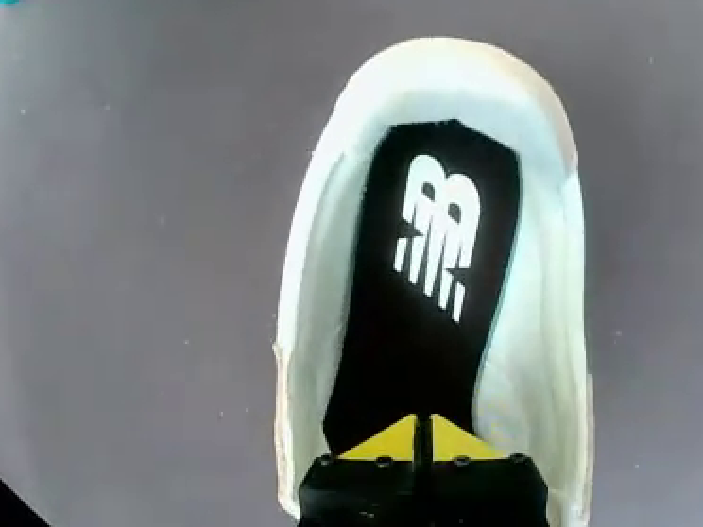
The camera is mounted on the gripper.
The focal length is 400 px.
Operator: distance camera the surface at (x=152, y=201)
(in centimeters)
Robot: 21.5 cm
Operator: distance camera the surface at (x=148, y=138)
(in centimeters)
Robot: 21.0 cm
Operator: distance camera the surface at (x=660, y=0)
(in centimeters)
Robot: 13.5 cm
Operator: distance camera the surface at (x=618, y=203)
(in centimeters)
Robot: 16.1 cm
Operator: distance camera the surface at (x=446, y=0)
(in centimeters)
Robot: 16.4 cm
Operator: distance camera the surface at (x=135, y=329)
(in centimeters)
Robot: 23.2 cm
